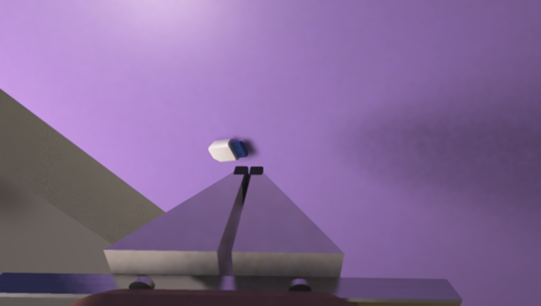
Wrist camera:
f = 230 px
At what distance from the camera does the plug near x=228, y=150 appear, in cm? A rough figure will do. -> Approximately 18 centimetres.
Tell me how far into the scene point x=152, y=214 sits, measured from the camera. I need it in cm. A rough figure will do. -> Approximately 233 centimetres.
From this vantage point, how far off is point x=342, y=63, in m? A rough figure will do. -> Approximately 0.12 metres.
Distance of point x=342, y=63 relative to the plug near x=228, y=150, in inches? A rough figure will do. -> Approximately 4 inches.
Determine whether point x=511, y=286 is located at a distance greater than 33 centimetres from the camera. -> No.
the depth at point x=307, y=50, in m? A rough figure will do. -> Approximately 0.12 metres.
